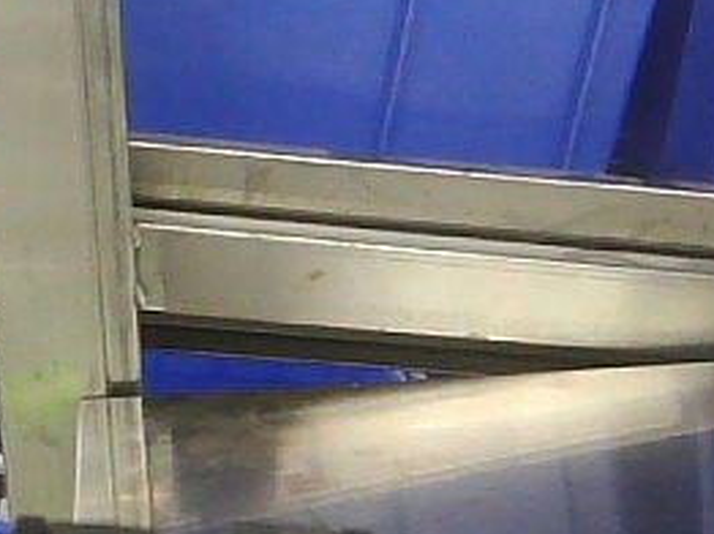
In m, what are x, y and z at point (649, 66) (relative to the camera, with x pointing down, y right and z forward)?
(-0.109, 0.157, 0.777)

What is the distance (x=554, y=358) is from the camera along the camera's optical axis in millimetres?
618

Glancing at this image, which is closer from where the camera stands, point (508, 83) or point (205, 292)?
point (205, 292)

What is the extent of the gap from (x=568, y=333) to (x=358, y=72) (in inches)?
6.92

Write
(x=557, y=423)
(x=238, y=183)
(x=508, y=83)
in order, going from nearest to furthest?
(x=557, y=423), (x=238, y=183), (x=508, y=83)

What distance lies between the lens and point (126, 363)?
1.864 feet

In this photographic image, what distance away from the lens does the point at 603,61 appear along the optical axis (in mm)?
719

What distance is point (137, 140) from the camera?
59.6cm

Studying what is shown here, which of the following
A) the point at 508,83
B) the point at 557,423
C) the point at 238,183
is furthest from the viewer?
the point at 508,83

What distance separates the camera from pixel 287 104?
69.0 cm

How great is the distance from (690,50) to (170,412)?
36.2cm

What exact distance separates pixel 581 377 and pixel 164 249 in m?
0.184

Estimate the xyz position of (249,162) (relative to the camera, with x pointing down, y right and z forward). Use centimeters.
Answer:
(-4.7, -4.8, 60.2)

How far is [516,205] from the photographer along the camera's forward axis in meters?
0.626

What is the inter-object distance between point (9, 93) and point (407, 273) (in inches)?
7.29

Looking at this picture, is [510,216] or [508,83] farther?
[508,83]

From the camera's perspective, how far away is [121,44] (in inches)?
21.11

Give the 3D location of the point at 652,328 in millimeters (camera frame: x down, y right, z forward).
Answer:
(28, 128, 622)

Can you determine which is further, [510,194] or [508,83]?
[508,83]

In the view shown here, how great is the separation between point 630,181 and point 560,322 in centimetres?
8.2

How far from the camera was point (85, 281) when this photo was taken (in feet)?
1.813

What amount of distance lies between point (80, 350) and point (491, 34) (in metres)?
0.276

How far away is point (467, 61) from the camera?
0.704 m
